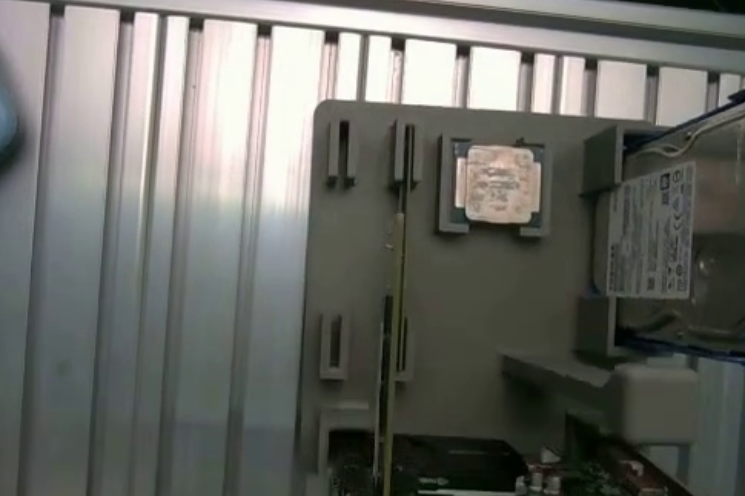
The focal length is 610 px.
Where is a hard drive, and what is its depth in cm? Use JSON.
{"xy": [715, 234], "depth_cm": 24.9}
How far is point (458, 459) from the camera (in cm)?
29.9
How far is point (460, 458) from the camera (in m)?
0.301
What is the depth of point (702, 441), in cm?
37.6
